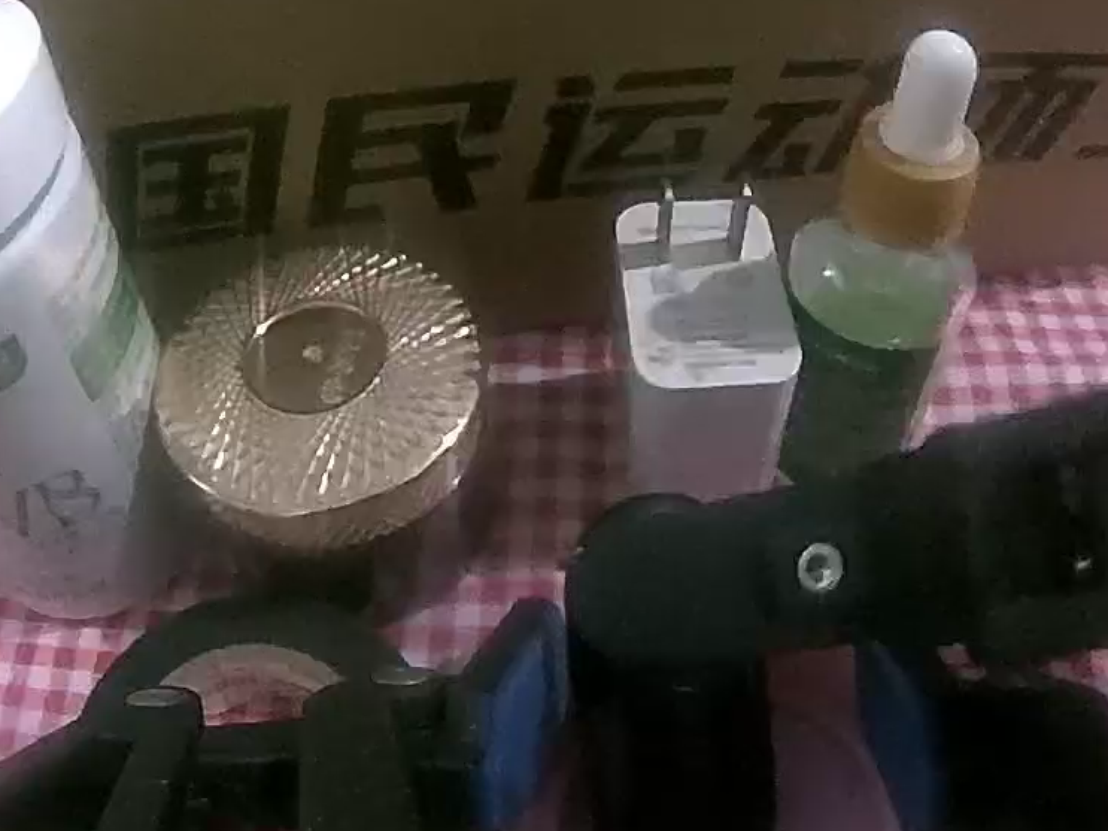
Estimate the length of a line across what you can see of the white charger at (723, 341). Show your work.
True span ~ 2.7 cm
Edge pixels: (625, 350), (795, 336)
Span in pixels = sqrt((795 - 625)**2 + (350 - 336)**2) = 171 px
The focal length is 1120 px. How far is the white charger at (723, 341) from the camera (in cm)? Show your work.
Depth = focal length * true span / span in pixels = 1120 * 2.7 / 171 = 17.7 cm
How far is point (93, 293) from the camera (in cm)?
14.6
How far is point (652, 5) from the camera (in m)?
0.175
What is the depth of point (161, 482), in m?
0.173
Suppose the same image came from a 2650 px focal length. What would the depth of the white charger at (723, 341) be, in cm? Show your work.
Depth = focal length * true span / span in pixels = 2650 * 2.7 / 171 = 41.8 cm
